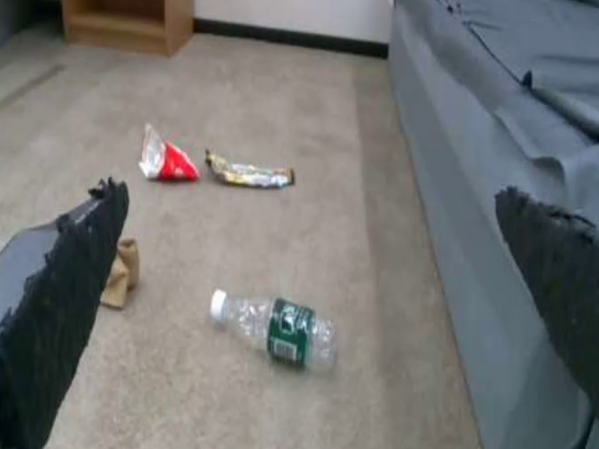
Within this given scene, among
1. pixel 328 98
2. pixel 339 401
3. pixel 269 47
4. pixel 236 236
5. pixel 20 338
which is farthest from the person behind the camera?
pixel 269 47

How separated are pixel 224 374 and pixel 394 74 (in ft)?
3.479

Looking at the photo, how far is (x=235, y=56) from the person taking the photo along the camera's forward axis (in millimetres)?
1617

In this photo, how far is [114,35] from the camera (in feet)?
4.975

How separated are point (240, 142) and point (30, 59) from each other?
825mm

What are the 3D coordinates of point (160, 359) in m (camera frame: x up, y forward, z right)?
(-0.137, 0.588, -0.189)

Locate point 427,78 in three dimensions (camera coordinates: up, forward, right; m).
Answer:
(0.225, 0.905, 0.260)

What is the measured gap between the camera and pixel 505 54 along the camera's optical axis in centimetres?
61.9

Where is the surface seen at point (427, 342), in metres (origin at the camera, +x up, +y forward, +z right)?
(-0.132, 0.676, 0.190)

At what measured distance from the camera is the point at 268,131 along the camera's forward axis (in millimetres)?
1167

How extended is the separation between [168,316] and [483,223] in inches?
17.62

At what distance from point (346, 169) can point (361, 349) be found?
1.537 ft

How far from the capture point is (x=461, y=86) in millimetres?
692

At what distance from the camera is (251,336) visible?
0.612 metres

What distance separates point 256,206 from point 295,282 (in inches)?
7.86

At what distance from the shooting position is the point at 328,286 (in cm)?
74.3

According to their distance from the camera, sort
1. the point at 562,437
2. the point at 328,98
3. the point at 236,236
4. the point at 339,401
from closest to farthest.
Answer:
1. the point at 562,437
2. the point at 339,401
3. the point at 236,236
4. the point at 328,98

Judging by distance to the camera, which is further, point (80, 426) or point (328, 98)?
point (328, 98)

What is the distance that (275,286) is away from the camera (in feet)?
2.369

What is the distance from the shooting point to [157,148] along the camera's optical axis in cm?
91.8

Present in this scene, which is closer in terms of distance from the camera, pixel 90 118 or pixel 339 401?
pixel 339 401

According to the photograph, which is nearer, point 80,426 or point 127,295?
point 80,426

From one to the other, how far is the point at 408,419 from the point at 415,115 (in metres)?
0.625
